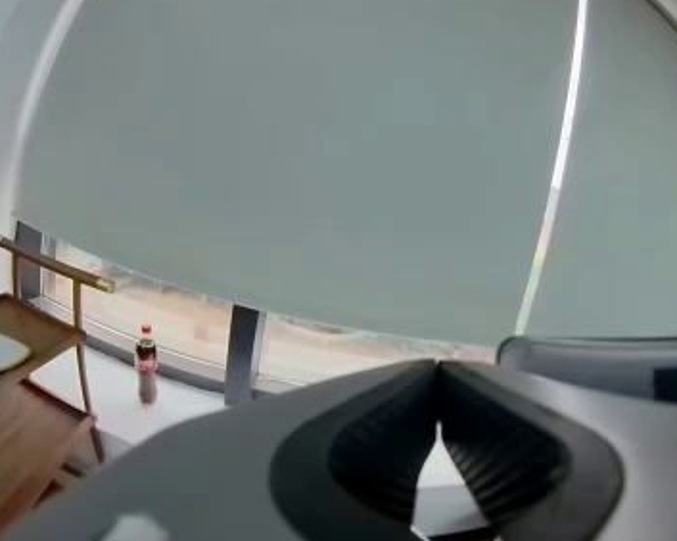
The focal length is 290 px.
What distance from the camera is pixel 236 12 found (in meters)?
0.626

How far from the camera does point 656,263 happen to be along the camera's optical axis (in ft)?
2.539

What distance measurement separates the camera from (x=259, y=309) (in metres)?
0.804

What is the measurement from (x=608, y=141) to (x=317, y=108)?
1023 millimetres

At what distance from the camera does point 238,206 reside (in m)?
0.743

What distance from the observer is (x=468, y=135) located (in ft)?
2.255

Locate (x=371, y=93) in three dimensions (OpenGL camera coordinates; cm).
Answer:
(6.3, 46.1, -67.0)

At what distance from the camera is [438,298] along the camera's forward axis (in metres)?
0.794

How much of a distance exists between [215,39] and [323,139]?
1.367 ft

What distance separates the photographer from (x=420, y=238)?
2.481 ft

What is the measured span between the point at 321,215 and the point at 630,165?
1159mm

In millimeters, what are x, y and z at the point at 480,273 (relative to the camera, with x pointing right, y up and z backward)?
(408, -19, -778)

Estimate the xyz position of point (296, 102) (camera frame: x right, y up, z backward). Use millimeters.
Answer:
(-128, 417, -682)

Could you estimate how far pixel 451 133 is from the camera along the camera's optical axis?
0.688 meters

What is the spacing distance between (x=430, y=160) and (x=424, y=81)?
22.7 centimetres

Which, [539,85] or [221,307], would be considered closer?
[539,85]

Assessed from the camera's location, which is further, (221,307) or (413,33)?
(221,307)

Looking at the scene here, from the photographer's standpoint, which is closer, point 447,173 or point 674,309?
point 447,173

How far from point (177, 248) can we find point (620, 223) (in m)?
1.466

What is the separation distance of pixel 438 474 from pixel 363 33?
126.4cm

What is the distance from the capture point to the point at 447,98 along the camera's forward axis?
2.182ft
